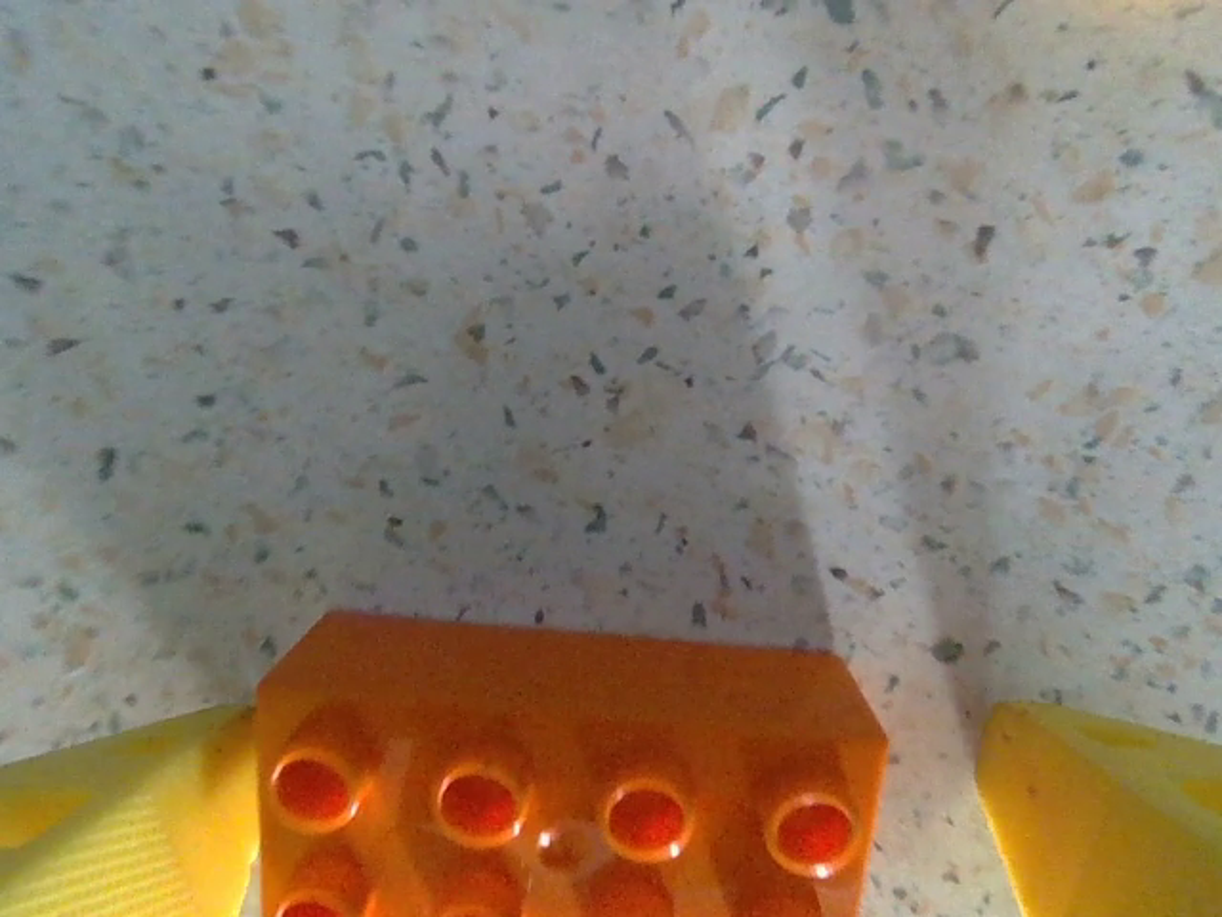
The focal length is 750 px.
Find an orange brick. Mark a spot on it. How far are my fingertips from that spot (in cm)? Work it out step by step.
Where the fingertips would meet: at (624, 743), depth ≈ 9.3 cm
Orange brick: at (455, 768), depth ≈ 7.1 cm
Forward = object depth - fingertip depth = 7.1 - 9.3 = -2.2 cm
Right of the fingertips ≈ -1.7 cm
Down from the fingertips ≈ -0.6 cm
Distance = √(forward² + right² + down²) = √((-2.2)² + (-1.7)² + (-0.6)²) = 2.8 cm
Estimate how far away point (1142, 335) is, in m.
0.08
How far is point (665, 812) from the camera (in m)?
0.07
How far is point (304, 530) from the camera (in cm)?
9.0
